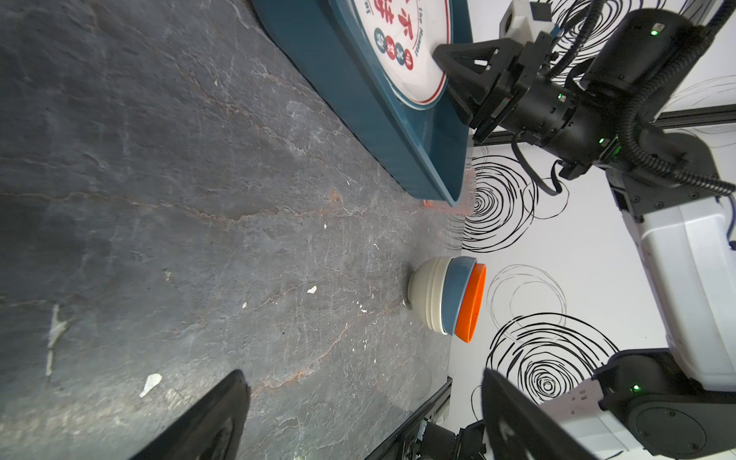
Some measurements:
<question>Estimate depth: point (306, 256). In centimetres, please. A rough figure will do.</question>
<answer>About 22 centimetres.</answer>
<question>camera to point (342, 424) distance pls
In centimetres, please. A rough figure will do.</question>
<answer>About 28 centimetres.</answer>
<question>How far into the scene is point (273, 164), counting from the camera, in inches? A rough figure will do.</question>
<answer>About 7 inches.</answer>
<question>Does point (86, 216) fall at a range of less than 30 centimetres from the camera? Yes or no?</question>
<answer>Yes.</answer>
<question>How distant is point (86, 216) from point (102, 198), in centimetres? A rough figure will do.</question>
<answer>About 1 centimetre.</answer>
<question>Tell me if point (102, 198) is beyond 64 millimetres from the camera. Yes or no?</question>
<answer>Yes.</answer>
